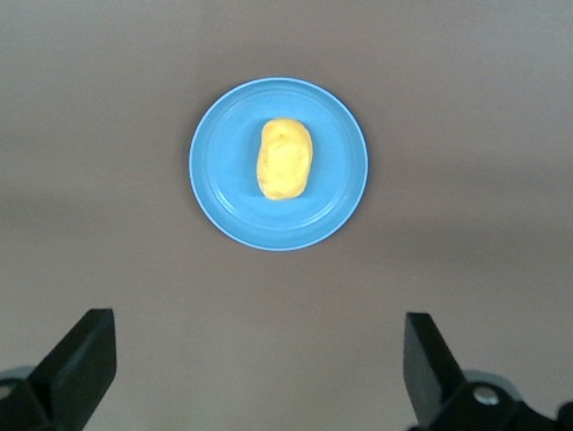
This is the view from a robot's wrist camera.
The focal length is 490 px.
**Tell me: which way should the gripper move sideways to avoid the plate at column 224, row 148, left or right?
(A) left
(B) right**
B

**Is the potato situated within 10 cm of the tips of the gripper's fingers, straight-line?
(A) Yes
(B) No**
B

